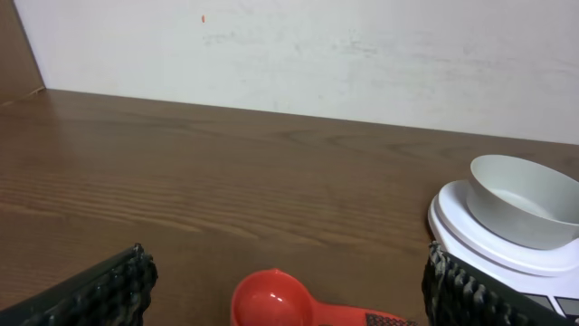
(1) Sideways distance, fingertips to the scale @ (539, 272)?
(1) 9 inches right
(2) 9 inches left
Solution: 1
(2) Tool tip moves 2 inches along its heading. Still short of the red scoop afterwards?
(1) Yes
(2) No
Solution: 1
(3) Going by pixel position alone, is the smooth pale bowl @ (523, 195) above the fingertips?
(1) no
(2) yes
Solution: 2
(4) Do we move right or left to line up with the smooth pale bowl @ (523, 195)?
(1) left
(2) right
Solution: 2
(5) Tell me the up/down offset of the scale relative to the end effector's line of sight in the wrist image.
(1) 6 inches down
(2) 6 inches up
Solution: 1
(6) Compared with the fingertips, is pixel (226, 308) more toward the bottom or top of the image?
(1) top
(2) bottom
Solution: 2
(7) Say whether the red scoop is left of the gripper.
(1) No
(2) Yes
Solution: 2
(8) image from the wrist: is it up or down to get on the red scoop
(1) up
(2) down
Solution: 2
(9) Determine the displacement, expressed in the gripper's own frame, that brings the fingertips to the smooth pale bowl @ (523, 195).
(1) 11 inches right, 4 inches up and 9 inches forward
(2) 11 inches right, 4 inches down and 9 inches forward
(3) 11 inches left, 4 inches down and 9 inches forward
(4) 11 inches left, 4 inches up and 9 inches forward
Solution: 2
